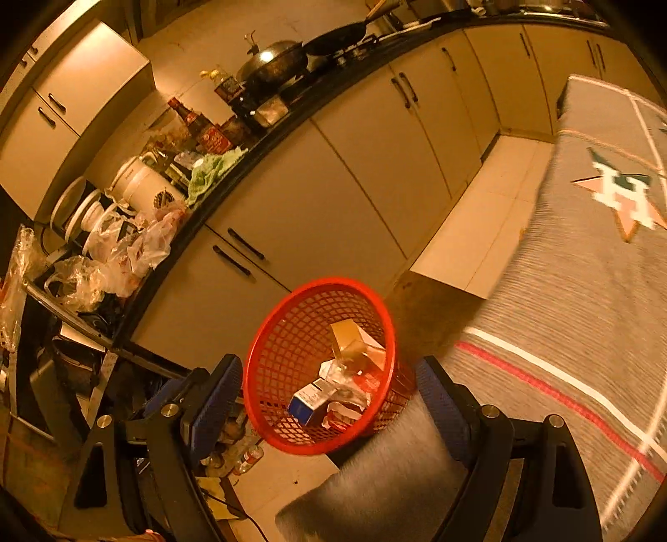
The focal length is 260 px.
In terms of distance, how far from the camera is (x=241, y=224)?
1.998 feet

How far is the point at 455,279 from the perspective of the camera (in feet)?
3.051

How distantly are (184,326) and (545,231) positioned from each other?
2.472 ft

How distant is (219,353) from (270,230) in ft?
1.322

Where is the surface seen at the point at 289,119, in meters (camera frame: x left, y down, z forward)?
(0.102, -0.430, 0.547)

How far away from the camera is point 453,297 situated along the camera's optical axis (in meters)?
0.393

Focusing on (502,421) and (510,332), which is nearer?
(502,421)

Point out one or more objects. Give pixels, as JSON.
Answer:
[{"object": "cloth-covered bench", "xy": [592, 266]}, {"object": "clear plastic cup", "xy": [347, 376]}]

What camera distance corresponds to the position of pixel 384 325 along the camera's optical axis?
234 millimetres

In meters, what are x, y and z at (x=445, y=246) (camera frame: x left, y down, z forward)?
(-0.508, -0.180, 1.027)

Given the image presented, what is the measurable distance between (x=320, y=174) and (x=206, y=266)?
1.294 ft

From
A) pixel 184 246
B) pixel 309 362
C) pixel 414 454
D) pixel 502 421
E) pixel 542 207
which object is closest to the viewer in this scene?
pixel 502 421

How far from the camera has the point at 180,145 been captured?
0.685 m

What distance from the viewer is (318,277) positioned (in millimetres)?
810

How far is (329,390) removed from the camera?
0.341 m

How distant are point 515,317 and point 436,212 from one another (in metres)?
1.044

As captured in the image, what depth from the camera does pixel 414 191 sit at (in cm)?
89.4
